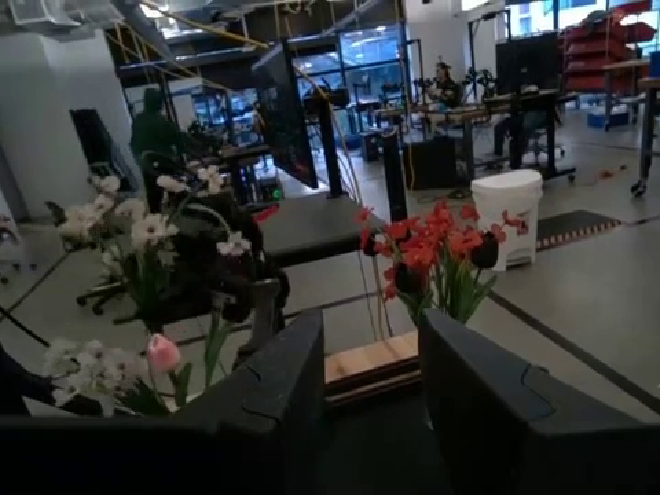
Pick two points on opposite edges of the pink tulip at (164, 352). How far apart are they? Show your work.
Real size ≈ 3.8 cm
Opposite edges: (164, 337), (164, 371)
Size in the image = 371 - 337 = 34 px
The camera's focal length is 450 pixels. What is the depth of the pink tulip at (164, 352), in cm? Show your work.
Depth = focal length · real size / size in the image = 450 · 3.8 / 34 = 50.3 cm
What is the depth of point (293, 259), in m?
1.198
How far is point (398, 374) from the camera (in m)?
0.829
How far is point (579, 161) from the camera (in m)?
5.217
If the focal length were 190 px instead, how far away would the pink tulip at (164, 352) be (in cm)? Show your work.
Depth = focal length · real size / size in the image = 190 · 3.8 / 34 = 21.2 cm
